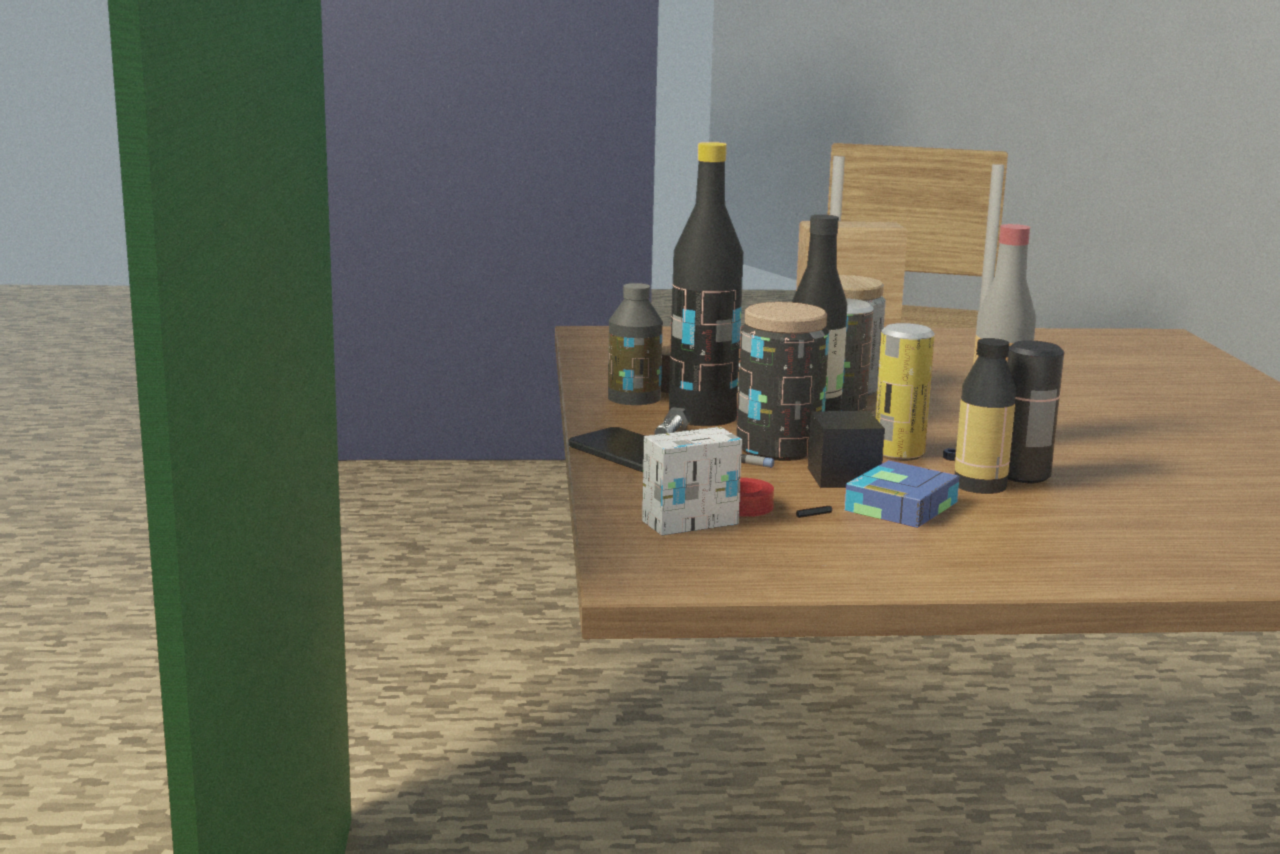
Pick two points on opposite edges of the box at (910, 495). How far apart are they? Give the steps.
Actual size ≈ 10.0 cm
Edges: (849, 482), (952, 504)
Apparent size = √((952 − 849)² + (504 − 482)²) = 105 px
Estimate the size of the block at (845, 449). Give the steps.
Actual size ≈ 7.1 cm
Edges: (809, 449), (883, 449)
Apparent size = 883 − 809 = 74 px
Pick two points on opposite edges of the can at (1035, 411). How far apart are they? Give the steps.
Actual size ≈ 14.0 cm
Edges: (1035, 341), (1035, 482)
Apparent size = 482 − 341 = 141 px
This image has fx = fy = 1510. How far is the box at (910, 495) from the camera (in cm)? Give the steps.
Depth = focal length × actual size ÷ apparent size = 1510 × 10.0 ÷ 105 = 143.8 cm
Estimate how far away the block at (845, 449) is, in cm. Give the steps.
Depth = focal length × actual size ÷ apparent size = 1510 × 7.1 ÷ 74 = 144.9 cm
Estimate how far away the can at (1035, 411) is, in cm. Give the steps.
Depth = focal length × actual size ÷ apparent size = 1510 × 14.0 ÷ 141 = 149.9 cm
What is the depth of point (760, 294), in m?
6.09
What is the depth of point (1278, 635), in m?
3.03
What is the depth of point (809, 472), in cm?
150.9
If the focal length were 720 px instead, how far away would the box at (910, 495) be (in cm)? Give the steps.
Depth = focal length × actual size ÷ apparent size = 720 × 10.0 ÷ 105 = 68.6 cm
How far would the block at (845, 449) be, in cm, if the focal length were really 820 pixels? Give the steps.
Depth = focal length × actual size ÷ apparent size = 820 × 7.1 ÷ 74 = 78.7 cm
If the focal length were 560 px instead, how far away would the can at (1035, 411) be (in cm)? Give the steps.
Depth = focal length × actual size ÷ apparent size = 560 × 14.0 ÷ 141 = 55.6 cm
